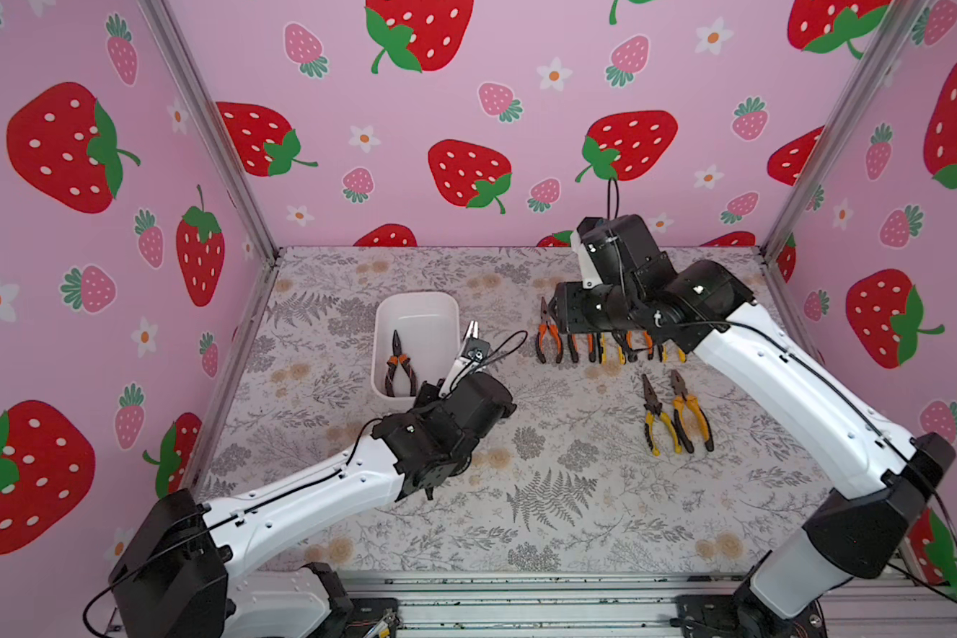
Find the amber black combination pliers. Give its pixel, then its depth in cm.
(682, 400), 97.3 cm
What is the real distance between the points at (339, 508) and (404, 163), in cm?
76.9
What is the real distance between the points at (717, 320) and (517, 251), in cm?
78.0
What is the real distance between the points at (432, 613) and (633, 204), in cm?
88.9
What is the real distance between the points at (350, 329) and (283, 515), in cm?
65.1
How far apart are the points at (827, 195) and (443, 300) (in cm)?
82.2
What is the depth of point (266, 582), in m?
0.559
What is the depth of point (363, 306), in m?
1.130
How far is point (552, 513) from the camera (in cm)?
85.7
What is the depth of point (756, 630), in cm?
65.9
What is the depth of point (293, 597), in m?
0.585
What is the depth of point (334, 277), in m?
1.188
